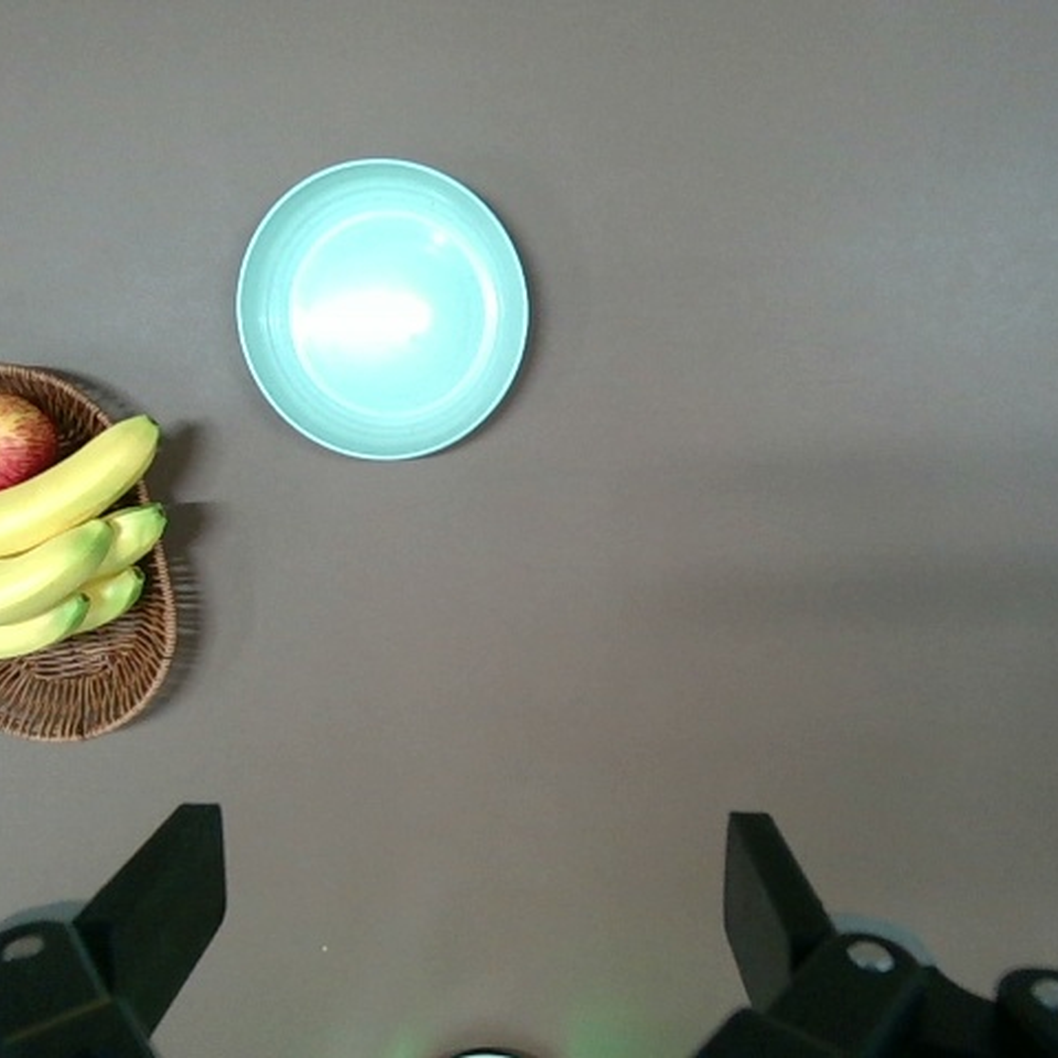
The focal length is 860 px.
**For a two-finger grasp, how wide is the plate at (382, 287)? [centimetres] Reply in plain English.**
To fit around the plate at (382, 287), the fingers should spread 19.9cm.

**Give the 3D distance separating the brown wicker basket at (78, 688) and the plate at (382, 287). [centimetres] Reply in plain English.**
Straight-line distance, the brown wicker basket at (78, 688) to the plate at (382, 287): 38.2cm.

